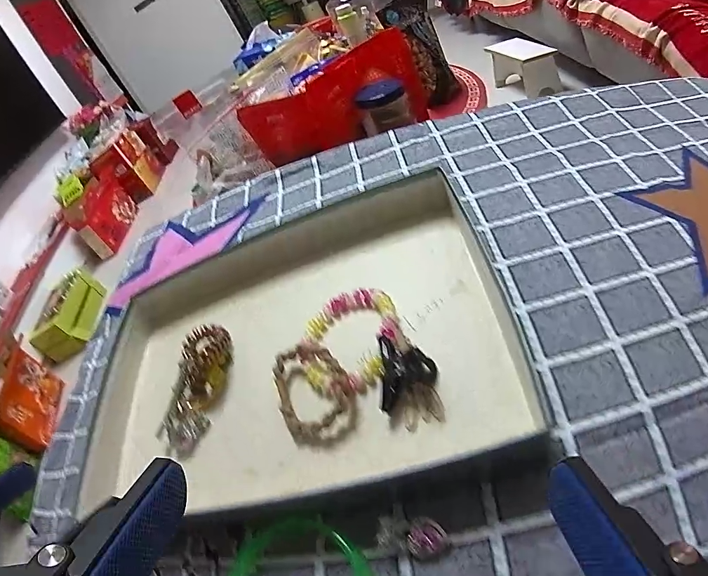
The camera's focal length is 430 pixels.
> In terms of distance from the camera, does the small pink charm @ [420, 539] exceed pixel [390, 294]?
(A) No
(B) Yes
A
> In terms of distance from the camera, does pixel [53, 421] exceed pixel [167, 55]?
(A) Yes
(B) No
B
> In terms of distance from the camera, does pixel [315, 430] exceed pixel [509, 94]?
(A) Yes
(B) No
B
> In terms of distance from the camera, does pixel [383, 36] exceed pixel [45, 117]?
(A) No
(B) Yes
A
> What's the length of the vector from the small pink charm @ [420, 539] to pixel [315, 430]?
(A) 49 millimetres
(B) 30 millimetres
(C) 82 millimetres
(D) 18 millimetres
C
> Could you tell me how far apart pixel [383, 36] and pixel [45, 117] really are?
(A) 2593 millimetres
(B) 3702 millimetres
A
